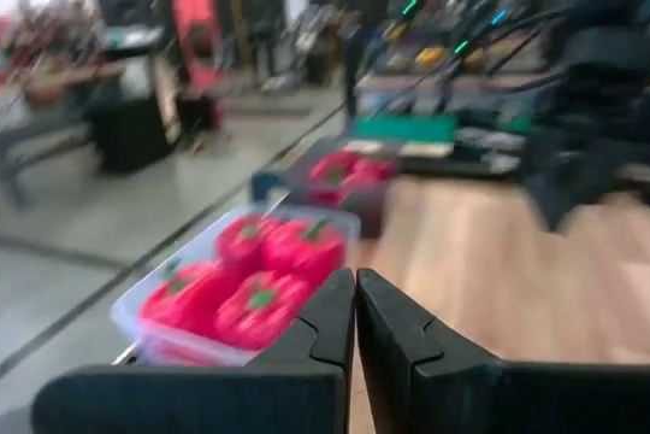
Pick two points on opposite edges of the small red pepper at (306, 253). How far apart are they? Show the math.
Physical size ≈ 7.1 cm
Edge pixels: (265, 253), (344, 253)
Size in pixels = 344 - 265 = 79 px
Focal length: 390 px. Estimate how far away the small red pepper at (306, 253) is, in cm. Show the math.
Distance = focal length · physical size / size in pixels = 390 · 7.1 / 79 = 35.1 cm
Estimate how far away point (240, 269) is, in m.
0.369
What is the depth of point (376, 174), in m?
0.557
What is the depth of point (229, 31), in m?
4.847
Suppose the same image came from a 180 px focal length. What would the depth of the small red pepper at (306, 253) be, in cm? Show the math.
Distance = focal length · physical size / size in pixels = 180 · 7.1 / 79 = 16.2 cm
